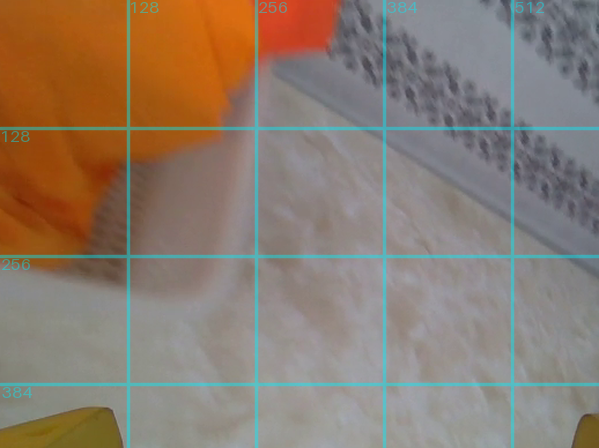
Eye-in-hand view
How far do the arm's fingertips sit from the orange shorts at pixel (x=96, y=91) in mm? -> 187 mm.
